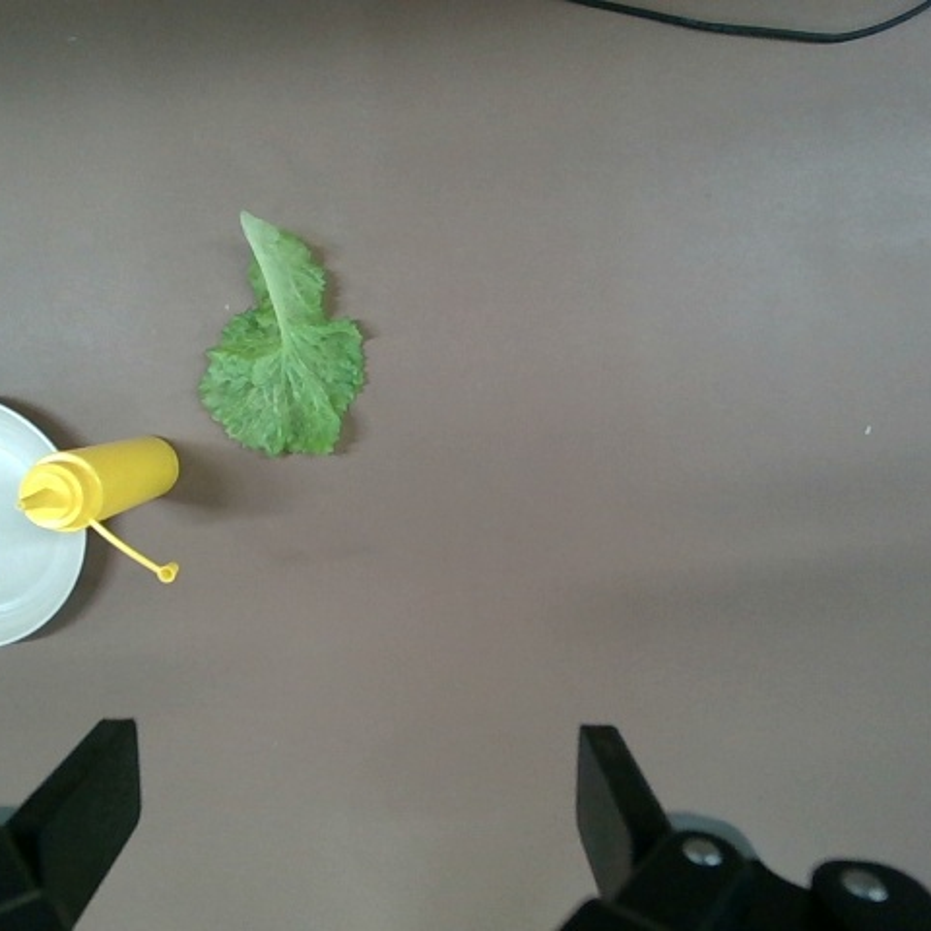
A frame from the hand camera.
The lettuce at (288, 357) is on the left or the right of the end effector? Left
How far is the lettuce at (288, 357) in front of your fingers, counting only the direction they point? 39.1 cm
